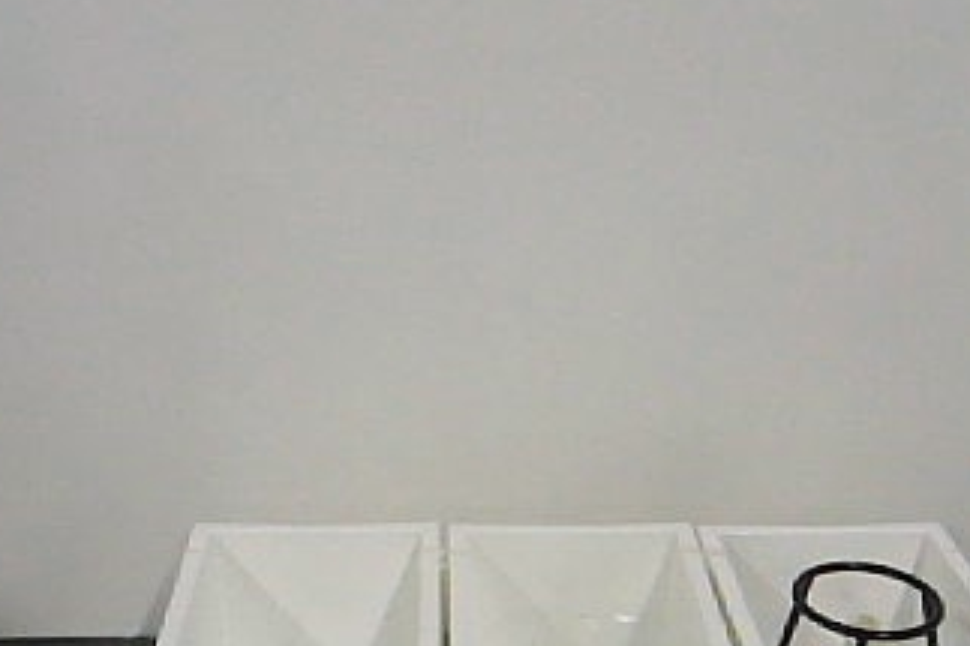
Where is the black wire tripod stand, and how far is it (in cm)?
(803, 614), 92.9 cm
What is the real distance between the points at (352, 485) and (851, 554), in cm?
32.4
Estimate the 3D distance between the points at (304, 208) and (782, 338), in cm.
31.0
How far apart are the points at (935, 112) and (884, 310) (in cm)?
12.3
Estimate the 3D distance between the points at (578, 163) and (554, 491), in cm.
21.7
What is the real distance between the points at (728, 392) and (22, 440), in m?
0.46
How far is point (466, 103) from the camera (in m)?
0.88
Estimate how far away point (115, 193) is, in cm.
89.4
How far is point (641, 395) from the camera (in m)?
0.96
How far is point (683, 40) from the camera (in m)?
0.87
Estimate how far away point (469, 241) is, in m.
0.92
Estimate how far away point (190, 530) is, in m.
0.98
